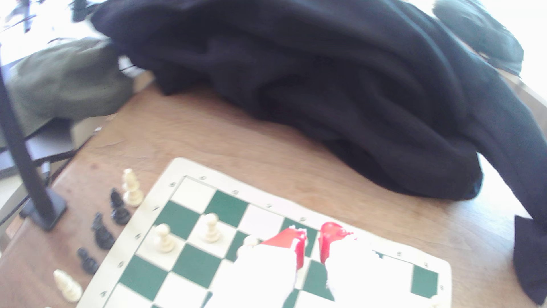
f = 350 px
Please tell me the depth of the surface at (61, 116) as seen from the camera. Answer in inches.
~13.8 inches
Taking 21 inches as the threshold, is the surface at (91, 133) beyond it from the camera?
no
Which is the more faraway one, the surface at (69, 162) or the surface at (273, 110)?
the surface at (273, 110)
Depth of the surface at (51, 96) from the viewer? Answer in inches.
~12.8 inches
Give me the range from the camera to the surface at (355, 62). Answer in inches.
~13.5 inches
please estimate depth for the surface at (319, 185)
Answer in inches.
~15.2 inches
Let me check the distance from the surface at (69, 162) to the surface at (51, 96). Answer in inches.
~3.6 inches
